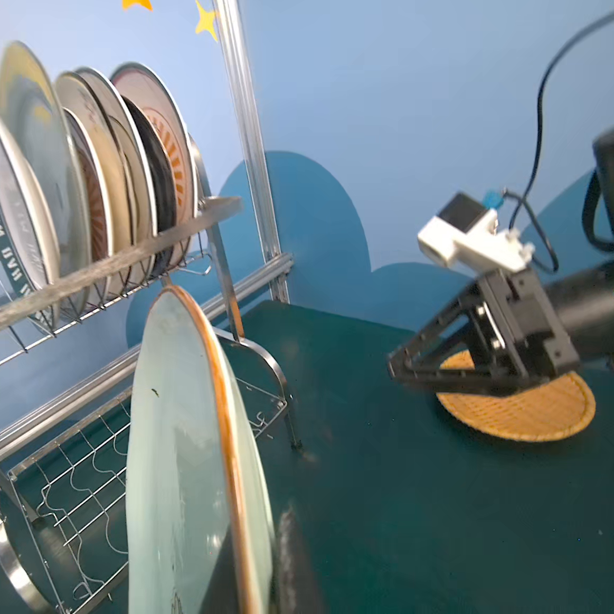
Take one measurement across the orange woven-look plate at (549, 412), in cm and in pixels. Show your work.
Physical size: about 16.1 cm
Opposite edges: (463, 422), (595, 401)
Size in the image = sqrt((595 - 463)^2 + (422 - 401)^2) = 134 px
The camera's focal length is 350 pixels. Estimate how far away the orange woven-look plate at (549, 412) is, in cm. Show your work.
Depth = focal length * physical size / size in the image = 350 * 16.1 / 134 = 42.1 cm
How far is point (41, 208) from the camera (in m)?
0.240
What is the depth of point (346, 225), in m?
0.726
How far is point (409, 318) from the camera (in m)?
0.726
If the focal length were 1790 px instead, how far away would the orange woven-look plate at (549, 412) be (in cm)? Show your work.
Depth = focal length * physical size / size in the image = 1790 * 16.1 / 134 = 215.1 cm
